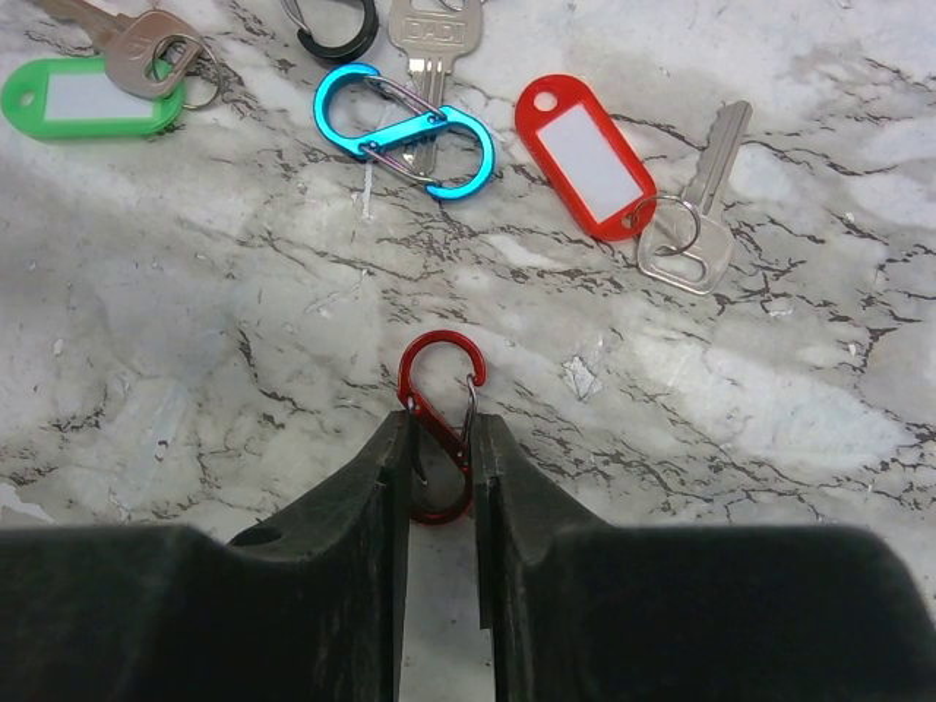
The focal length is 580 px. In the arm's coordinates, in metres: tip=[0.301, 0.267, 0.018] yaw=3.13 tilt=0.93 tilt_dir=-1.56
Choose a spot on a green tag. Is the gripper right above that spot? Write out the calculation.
Green tag: pixel (92, 98)
Going straight down, the gripper lands at: (445, 423)
Error right in the picture ≈ -0.095 m
Error up in the picture ≈ 0.089 m
Picture right, in the arm's axes = (cos(yaw), sin(yaw)) = (cos(3.13), sin(3.13)) = (-1.000, 0.012)
Picture up, in the arm's axes = (-sin(yaw), cos(yaw)) = (-0.012, -1.000)
Move = error right × picture right + error up × picture up = -0.095 × (-1.000, 0.012) + 0.089 × (-0.012, -1.000) = (0.094, -0.090) m
Target = tip + move = (0.301, 0.267) + (0.094, -0.090) = (0.395, 0.177) m
Length of the move = √(0.094² + (-0.090)²) = 0.130 m
Lined up (within 0.02 m)? 0.130 ≥ 0.02, so no
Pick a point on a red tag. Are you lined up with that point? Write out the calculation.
Red tag: pixel (584, 157)
Going straight down, the gripper lands at: (445, 423)
Error right in the picture ≈ 0.037 m
Error up in the picture ≈ 0.069 m
Picture right, in the arm's axes = (cos(yaw), sin(yaw)) = (cos(3.13), sin(3.13)) = (-1.000, 0.012)
Picture up, in the arm's axes = (-sin(yaw), cos(yaw)) = (-0.012, -1.000)
Move = error right × picture right + error up × picture up = 0.037 × (-1.000, 0.012) + 0.069 × (-0.012, -1.000) = (-0.038, -0.069) m
Target = tip + move = (0.301, 0.267) + (-0.038, -0.069) = (0.263, 0.198) m
Length of the move = √((-0.038)² + (-0.069)²) = 0.079 m
Lined up (within 0.02 m)? 0.079 ≥ 0.02, so no
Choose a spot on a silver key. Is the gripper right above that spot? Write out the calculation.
Silver key: pixel (698, 220)
Going straight down, the gripper lands at: (445, 423)
Error right in the picture ≈ 0.063 m
Error up in the picture ≈ 0.051 m
Picture right, in the arm's axes = (cos(yaw), sin(yaw)) = (cos(3.13), sin(3.13)) = (-1.000, 0.012)
Picture up, in the arm's axes = (-sin(yaw), cos(yaw)) = (-0.012, -1.000)
Move = error right × picture right + error up × picture up = 0.063 × (-1.000, 0.012) + 0.051 × (-0.012, -1.000) = (-0.064, -0.050) m
Target = tip + move = (0.301, 0.267) + (-0.064, -0.050) = (0.237, 0.217) m
Length of the move = √((-0.064)² + (-0.050)²) = 0.081 m
Lined up (within 0.02 m)? 0.081 ≥ 0.02, so no
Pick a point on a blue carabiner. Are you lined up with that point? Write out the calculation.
Blue carabiner: pixel (405, 129)
Going straight down, the gripper lands at: (445, 423)
Error right in the picture ≈ -0.009 m
Error up in the picture ≈ 0.076 m
Picture right, in the arm's axes = (cos(yaw), sin(yaw)) = (cos(3.13), sin(3.13)) = (-1.000, 0.012)
Picture up, in the arm's axes = (-sin(yaw), cos(yaw)) = (-0.012, -1.000)
Move = error right × picture right + error up × picture up = -0.009 × (-1.000, 0.012) + 0.076 × (-0.012, -1.000) = (0.008, -0.076) m
Target = tip + move = (0.301, 0.267) + (0.008, -0.076) = (0.309, 0.191) m
Length of the move = √(0.008² + (-0.076)²) = 0.076 m
Lined up (within 0.02 m)? 0.076 ≥ 0.02, so no
